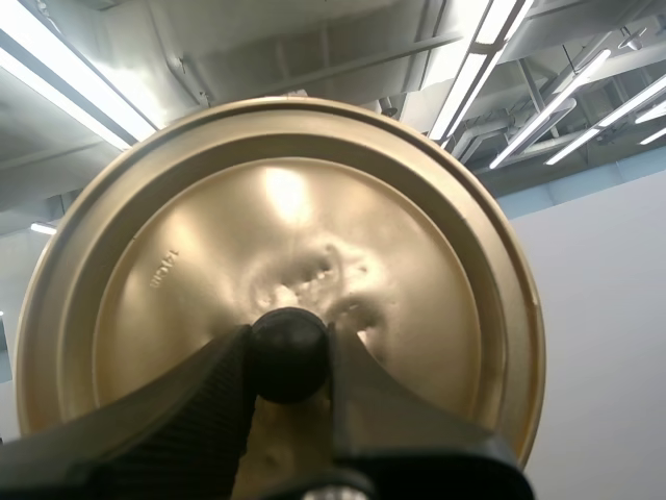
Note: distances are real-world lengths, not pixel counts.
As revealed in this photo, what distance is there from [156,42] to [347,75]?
3.581ft

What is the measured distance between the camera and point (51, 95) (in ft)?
5.590

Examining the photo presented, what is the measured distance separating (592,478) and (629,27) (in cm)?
364.2

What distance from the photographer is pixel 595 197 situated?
57.2cm

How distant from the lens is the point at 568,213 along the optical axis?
571 mm

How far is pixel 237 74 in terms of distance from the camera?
2.313 metres

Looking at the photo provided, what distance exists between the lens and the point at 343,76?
2525 mm

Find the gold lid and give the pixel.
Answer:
(282, 271)

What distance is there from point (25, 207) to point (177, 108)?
82.03 inches

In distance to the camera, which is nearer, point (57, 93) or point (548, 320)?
point (548, 320)

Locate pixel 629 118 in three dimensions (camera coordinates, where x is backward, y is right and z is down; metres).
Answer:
(-4.774, 3.442, -1.558)

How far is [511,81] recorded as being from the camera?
3.816 m

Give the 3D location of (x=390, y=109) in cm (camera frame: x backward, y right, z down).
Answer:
(-344.1, 42.8, -118.3)

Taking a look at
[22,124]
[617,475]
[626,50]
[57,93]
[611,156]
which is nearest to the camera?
[617,475]

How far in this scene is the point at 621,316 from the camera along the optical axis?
1.802 feet

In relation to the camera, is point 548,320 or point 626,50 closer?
point 548,320

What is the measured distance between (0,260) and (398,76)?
3.976 metres

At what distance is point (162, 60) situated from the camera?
212.2 centimetres
